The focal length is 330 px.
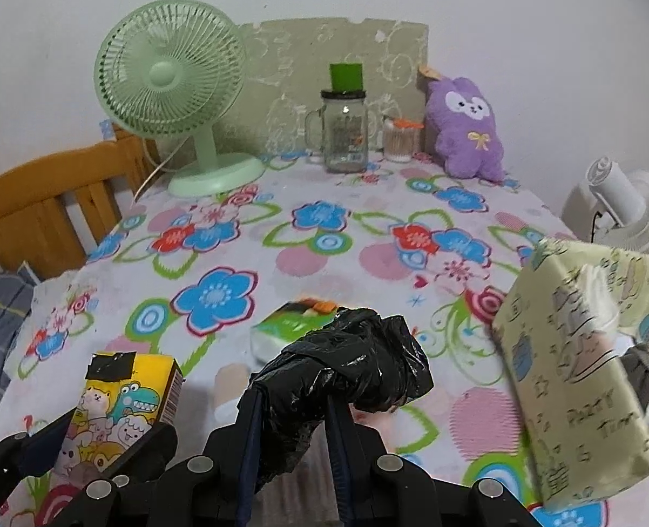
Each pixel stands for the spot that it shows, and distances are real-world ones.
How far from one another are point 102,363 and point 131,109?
0.39 m

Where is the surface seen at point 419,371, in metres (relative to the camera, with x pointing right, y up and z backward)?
(0.043, -0.047, -0.140)

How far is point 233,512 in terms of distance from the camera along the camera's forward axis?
5.6 centimetres

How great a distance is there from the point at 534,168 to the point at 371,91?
16.96 inches

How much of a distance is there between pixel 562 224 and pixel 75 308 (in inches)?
26.51

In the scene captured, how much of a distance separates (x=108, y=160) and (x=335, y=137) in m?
0.47

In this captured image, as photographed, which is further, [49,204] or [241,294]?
[49,204]

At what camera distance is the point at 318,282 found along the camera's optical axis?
12.23 inches

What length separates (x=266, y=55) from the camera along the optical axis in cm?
53.6

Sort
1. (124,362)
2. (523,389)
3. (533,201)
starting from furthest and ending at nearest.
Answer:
(533,201) > (523,389) > (124,362)

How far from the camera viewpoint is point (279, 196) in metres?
0.47

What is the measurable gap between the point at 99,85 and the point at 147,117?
0.10 metres

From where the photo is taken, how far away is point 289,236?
37.9 centimetres

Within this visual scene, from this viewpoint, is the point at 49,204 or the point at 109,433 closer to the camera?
the point at 109,433

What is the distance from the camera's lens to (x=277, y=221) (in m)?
0.41

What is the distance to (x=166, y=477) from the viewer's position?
0.06 m

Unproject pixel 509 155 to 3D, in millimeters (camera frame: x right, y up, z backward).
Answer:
(427, 263, -659)

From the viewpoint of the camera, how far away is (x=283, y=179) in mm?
528

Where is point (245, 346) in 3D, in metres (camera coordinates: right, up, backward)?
(-0.061, -0.064, -0.248)

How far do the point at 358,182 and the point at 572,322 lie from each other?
40.3cm

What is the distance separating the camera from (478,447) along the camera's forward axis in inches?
6.82

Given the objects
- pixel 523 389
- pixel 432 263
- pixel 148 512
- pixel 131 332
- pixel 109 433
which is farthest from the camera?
pixel 432 263

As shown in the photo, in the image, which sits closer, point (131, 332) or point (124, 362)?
point (124, 362)
